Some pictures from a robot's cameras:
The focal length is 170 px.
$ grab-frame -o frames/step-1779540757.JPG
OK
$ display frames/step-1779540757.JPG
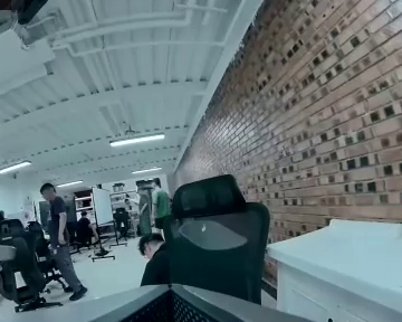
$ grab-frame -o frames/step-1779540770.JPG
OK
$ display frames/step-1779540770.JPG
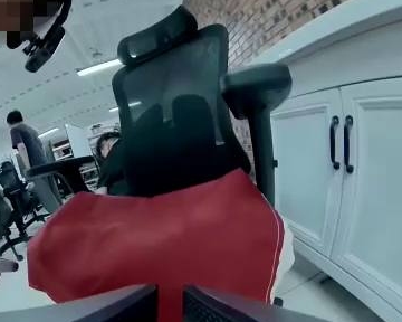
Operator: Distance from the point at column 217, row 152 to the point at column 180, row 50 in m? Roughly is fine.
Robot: 0.4
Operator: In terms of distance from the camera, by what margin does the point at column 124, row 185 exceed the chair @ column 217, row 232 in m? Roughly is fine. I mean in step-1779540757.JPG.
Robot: 3.7
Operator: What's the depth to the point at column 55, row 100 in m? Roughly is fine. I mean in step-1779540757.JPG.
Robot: 2.1
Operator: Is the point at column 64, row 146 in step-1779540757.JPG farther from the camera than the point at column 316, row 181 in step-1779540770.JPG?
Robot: yes
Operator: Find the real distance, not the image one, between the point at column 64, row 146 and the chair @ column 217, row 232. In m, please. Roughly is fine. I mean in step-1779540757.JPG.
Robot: 4.3
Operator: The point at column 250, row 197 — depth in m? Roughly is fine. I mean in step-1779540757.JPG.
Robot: 1.7
